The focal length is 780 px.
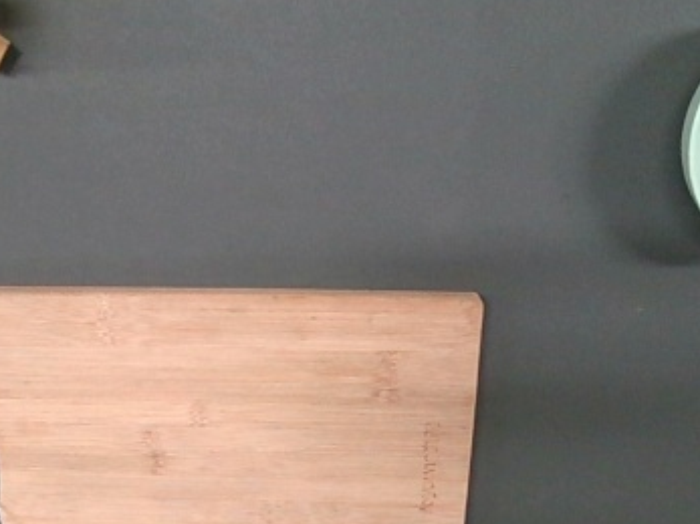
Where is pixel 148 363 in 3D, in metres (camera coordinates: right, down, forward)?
(-0.131, 0.066, 0.495)

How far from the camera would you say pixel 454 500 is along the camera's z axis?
523mm

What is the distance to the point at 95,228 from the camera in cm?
48.7

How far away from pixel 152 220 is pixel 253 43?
122 millimetres

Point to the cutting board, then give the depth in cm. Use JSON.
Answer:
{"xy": [224, 446], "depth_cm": 51.0}

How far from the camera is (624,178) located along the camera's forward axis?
1.587 feet

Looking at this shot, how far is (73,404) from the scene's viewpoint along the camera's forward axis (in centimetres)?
50.2

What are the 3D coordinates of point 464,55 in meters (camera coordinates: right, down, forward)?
(0.064, -0.116, 0.466)

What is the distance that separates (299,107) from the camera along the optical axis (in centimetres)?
47.1

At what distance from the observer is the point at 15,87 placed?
466mm

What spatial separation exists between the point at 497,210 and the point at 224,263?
0.170m

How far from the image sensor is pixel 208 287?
1.628 ft

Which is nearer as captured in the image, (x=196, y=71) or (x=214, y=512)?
(x=196, y=71)

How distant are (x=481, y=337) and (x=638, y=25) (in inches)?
7.83

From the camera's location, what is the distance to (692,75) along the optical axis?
47.0 cm

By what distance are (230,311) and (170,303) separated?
0.039 metres

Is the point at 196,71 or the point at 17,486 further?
the point at 17,486

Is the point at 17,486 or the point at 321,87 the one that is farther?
the point at 17,486
